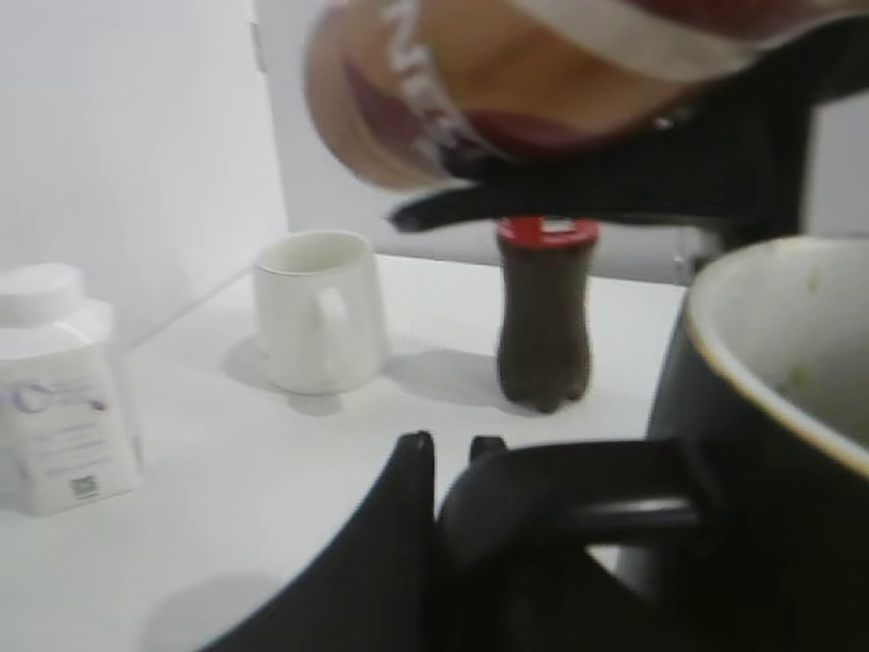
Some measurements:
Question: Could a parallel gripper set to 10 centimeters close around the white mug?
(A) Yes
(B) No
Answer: (A)

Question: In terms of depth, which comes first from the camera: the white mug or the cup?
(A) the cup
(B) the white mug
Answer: (A)

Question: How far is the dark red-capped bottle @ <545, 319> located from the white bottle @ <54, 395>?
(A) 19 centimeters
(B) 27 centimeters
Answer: (B)

